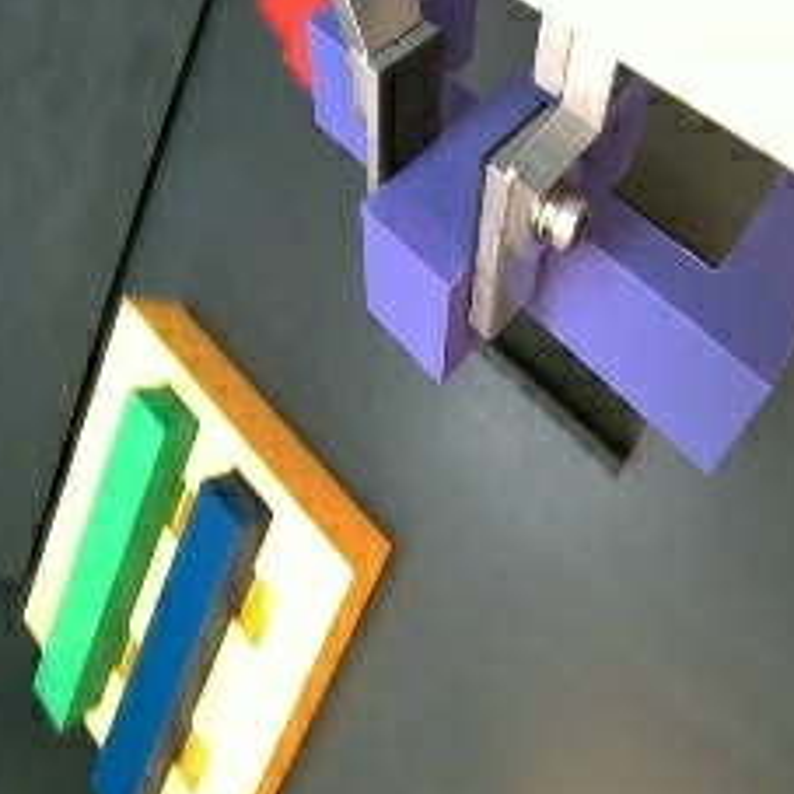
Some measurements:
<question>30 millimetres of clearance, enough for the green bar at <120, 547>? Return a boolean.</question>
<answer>False</answer>
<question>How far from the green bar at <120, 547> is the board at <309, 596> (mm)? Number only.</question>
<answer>136</answer>
